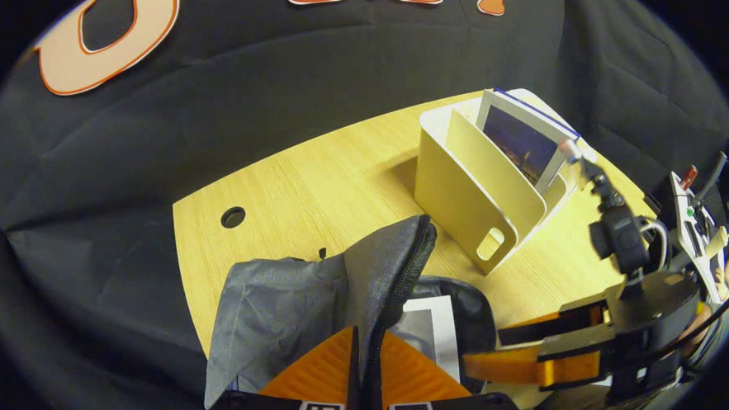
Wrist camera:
> Which one is more distant from the lens: point <325, 161> or point <311, 201>?
Point <325, 161> is farther.
> Give the depth of point <158, 190> relative to the camera.
Approximately 47.3 cm.
> Is the gap between the camera and point <151, 157> smaller than 20 cm?
no
> Give the depth of point <191, 284> relative to the camera.
Depth: 39.5 cm.
> How far from the camera would you say point <232, 336> is?
I'd say 29.7 cm.
